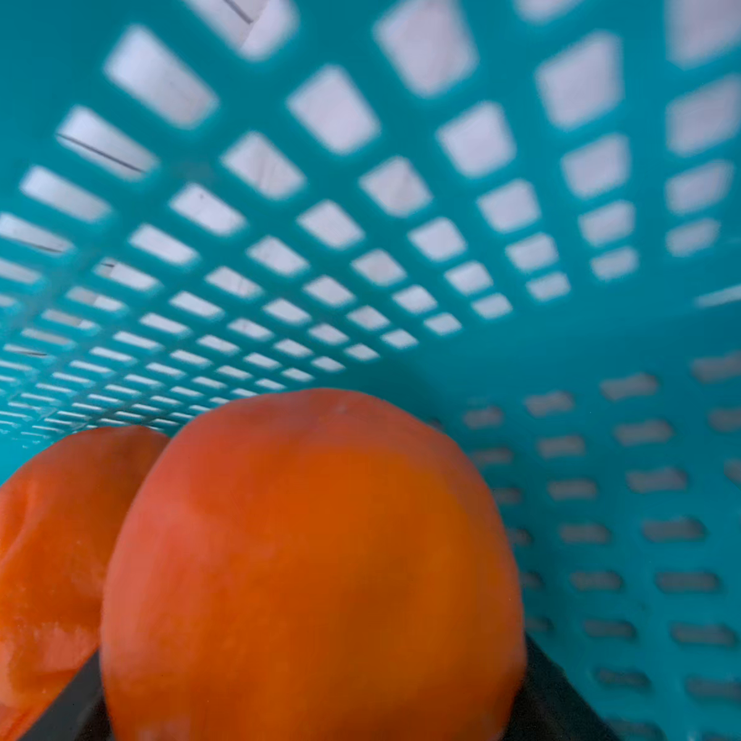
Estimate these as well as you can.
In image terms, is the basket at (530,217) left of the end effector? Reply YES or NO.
NO

